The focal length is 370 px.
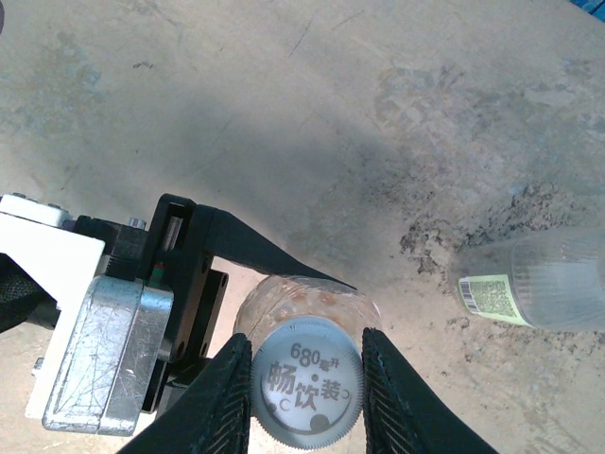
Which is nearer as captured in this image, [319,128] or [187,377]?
[187,377]

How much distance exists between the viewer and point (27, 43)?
0.40 metres

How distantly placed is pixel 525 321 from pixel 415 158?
19.0cm

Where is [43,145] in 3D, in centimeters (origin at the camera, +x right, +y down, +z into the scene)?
(-26.7, -8.2, 37.8)

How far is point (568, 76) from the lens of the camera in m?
0.38

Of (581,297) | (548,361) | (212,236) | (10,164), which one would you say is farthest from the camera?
(10,164)

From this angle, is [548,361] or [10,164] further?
[10,164]

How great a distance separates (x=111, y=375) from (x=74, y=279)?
29mm

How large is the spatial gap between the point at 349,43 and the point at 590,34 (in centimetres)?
25.4

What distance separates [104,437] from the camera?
1.086 ft

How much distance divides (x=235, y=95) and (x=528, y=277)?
0.31 meters

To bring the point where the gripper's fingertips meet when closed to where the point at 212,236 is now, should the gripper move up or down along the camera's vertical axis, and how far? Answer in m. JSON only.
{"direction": "up", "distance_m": 0.028}

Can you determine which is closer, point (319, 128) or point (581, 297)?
point (581, 297)

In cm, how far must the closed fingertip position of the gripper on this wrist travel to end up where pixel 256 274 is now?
26.0

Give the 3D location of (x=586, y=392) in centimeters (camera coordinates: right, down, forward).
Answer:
(25.6, 15.0, 33.0)

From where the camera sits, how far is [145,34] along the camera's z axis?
15.60 inches

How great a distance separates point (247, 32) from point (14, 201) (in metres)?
0.35

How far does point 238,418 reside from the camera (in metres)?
0.08

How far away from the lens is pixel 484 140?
1.214ft

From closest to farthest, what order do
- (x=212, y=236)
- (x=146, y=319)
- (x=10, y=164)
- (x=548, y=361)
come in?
1. (x=146, y=319)
2. (x=212, y=236)
3. (x=548, y=361)
4. (x=10, y=164)

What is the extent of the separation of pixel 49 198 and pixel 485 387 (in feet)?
1.50

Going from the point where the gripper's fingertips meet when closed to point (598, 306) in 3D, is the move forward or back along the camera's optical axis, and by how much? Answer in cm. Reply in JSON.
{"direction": "forward", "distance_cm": 8.1}

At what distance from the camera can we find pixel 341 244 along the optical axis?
35.6 cm

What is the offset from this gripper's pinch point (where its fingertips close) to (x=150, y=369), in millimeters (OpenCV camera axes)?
(-43, 7, 5)

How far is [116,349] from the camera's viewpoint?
0.328ft

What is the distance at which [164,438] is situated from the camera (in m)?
0.05

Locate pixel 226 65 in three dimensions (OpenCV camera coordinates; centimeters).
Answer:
(-8.0, -16.7, 38.9)
